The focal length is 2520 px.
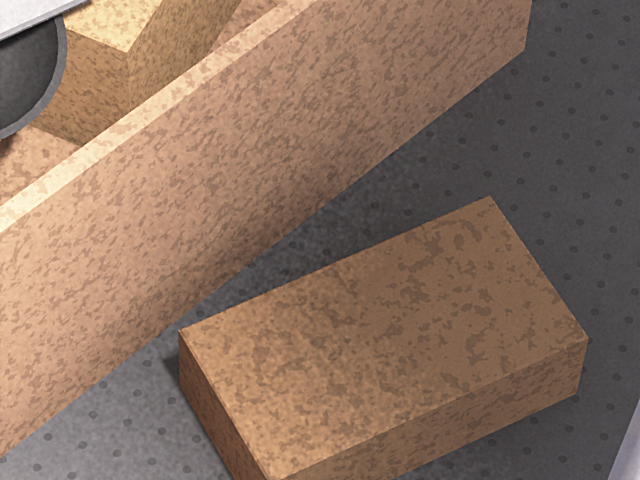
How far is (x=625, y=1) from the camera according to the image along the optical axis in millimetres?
940

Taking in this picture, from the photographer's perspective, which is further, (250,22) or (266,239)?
(250,22)

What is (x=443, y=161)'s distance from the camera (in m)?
0.896

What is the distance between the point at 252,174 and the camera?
2.711ft

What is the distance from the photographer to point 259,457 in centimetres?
78.5

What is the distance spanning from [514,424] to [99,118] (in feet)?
0.583

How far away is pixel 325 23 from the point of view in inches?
31.31

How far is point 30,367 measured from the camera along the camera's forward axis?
0.798 metres

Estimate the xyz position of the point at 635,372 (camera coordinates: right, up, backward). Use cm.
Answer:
(10.6, -4.5, -85.0)

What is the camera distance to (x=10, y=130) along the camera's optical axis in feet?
2.645

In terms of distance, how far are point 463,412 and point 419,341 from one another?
2.7cm

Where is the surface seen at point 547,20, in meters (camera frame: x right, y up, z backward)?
(0.084, 0.081, -0.934)

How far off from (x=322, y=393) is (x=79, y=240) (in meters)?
0.094

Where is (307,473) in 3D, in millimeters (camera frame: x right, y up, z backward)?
(-4, -73, -788)

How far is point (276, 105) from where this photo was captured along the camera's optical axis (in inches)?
31.77

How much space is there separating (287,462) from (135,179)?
0.329 ft

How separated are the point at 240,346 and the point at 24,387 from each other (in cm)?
7.0

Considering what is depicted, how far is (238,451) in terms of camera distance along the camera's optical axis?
31.54 inches

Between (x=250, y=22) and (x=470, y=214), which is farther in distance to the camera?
(x=250, y=22)

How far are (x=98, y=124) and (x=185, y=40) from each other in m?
0.044
